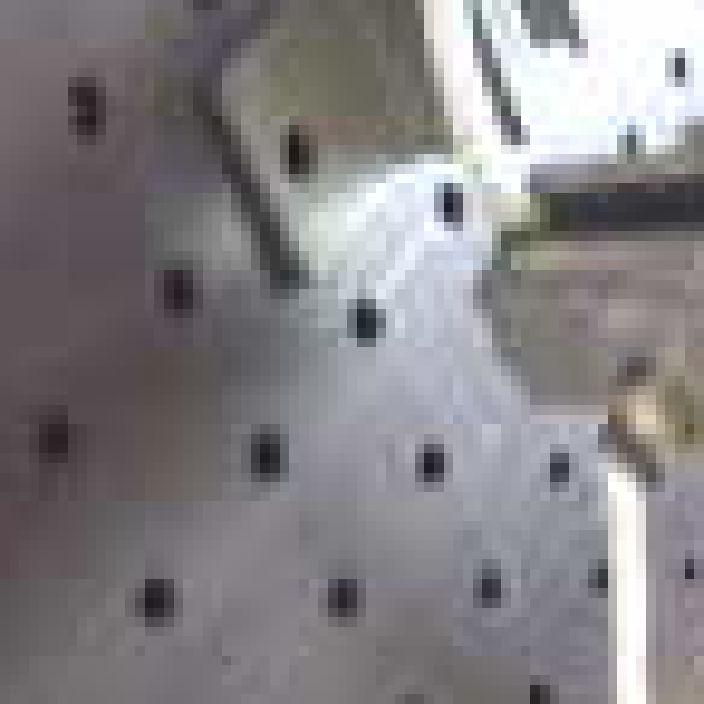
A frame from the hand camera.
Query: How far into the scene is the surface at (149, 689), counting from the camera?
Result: ~0.146 m
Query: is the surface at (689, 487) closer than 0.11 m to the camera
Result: no
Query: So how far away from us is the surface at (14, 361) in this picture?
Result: ~0.132 m
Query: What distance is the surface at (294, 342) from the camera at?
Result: ~0.159 m
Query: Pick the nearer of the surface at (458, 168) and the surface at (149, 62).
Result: the surface at (149, 62)
